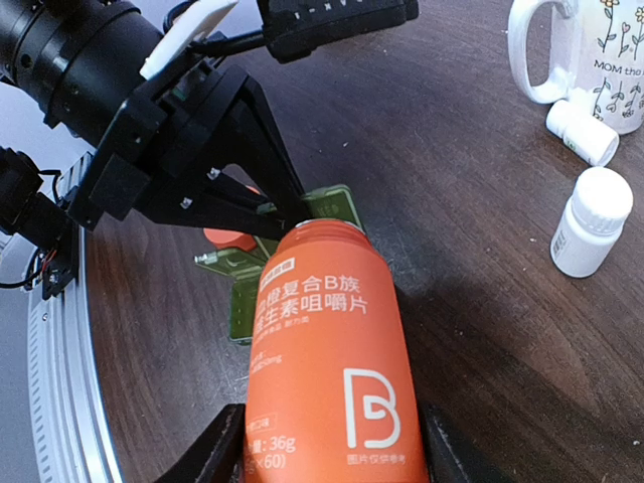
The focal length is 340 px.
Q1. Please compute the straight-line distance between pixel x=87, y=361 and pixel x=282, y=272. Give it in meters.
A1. ~0.260 m

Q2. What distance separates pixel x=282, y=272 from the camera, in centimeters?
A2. ~10.9 cm

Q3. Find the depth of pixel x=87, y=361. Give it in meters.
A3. ~0.241 m

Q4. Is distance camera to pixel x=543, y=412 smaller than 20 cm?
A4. Yep

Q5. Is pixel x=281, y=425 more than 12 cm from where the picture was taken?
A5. Nope

